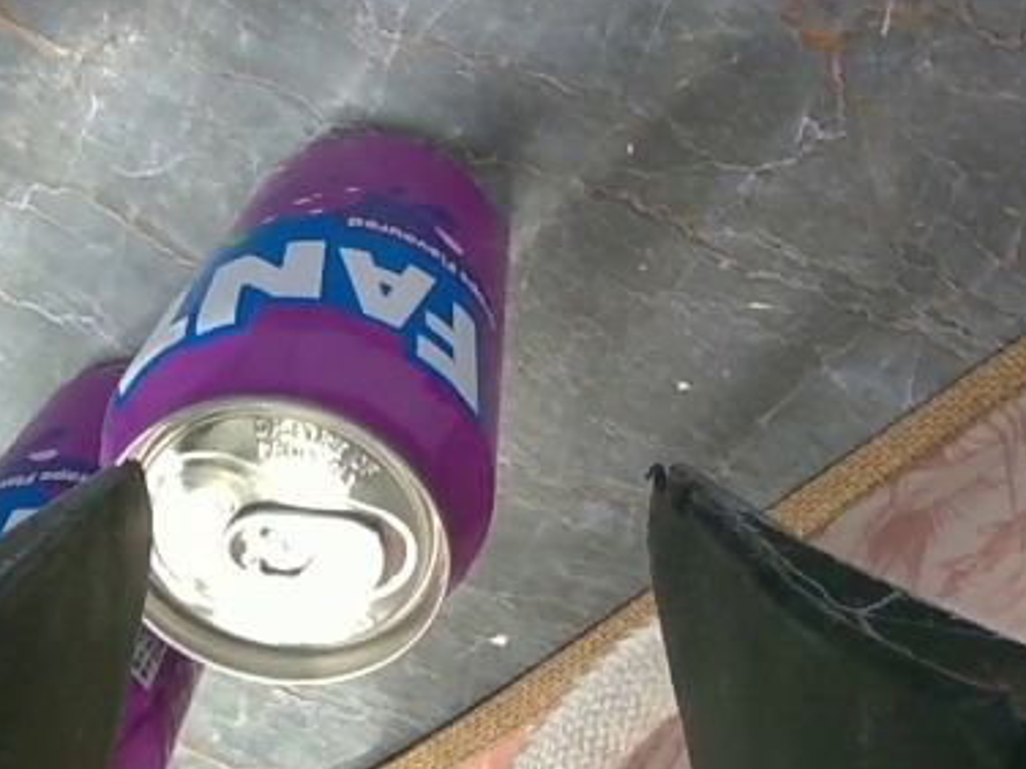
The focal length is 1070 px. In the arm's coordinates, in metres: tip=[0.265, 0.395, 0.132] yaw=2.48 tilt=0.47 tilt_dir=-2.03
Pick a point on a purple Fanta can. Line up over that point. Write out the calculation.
Purple Fanta can: at (55, 454)
Going straight down, the gripper lands at: (398, 491)
Error right in the picture ≈ -0.085 m
Error up in the picture ≈ -0.036 m, after correcting for the viewing angle (in raw pixels, the point is above the landing spot)
Picture right, in the arm's axes = (cos(yaw), sin(yaw)) = (cos(2.48), sin(2.48)) = (-0.789, 0.614)
Picture up, in the arm's axes = (-sin(yaw), cos(yaw)) = (-0.614, -0.789)
Move = error right × picture right + error up × picture up = -0.085 × (-0.789, 0.614) + (-0.036) × (-0.614, -0.789) = (0.089, -0.024) m
New position = tip + move = (0.265, 0.395) + (0.089, -0.024) = (0.354, 0.371) m
Distance to move = √(0.089² + (-0.024)²) = 0.092 m
Lined up before the move (within 0.02 m)? 0.092 ≥ 0.02, so no
